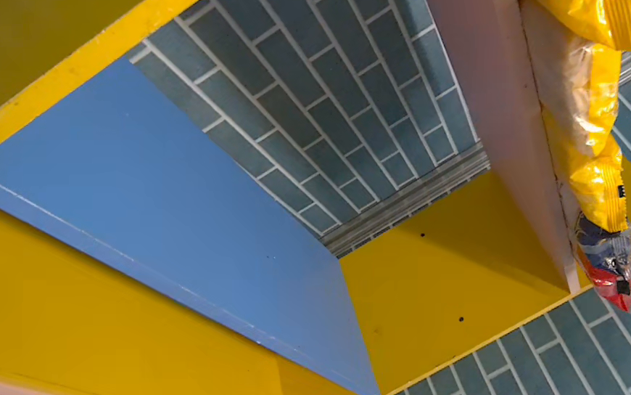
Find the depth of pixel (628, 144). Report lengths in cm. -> 73.3 cm.
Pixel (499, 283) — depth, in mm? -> 579 mm.
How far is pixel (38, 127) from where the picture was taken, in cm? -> 30.1 cm.
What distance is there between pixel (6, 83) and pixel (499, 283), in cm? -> 52.1 cm.
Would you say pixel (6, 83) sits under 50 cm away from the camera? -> Yes.
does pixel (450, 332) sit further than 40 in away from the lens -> No.
